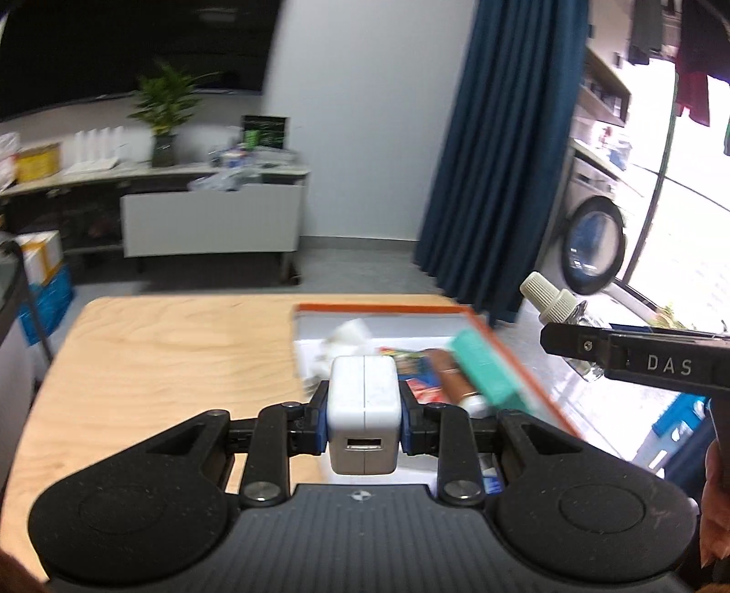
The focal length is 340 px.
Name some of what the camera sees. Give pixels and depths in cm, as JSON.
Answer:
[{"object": "white USB charger block", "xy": [364, 413], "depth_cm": 11.5}, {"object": "teal box", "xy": [488, 370], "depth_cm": 31.3}, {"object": "pale wooden tabletop", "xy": [174, 356], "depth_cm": 33.1}]

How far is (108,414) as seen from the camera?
0.24 m

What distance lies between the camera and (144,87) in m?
0.80

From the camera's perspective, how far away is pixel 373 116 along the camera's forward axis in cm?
139.0

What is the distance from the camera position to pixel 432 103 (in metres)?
1.42

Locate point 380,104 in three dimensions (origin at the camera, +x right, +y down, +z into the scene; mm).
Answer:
(77, -957, 1361)

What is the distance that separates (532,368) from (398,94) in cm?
132.5

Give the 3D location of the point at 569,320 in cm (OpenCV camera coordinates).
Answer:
(11.8, 0.5, 17.1)

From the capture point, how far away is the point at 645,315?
6.377 feet

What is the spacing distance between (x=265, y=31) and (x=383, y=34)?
528 mm

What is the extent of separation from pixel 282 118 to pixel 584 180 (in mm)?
1509

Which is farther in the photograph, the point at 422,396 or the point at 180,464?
the point at 422,396

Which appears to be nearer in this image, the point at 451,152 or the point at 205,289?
the point at 205,289

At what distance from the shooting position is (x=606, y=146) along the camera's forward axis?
1.96 metres

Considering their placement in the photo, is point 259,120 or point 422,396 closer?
point 422,396

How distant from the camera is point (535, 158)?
105.4 cm

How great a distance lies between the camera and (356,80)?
1.26 m

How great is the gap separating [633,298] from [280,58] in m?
2.79
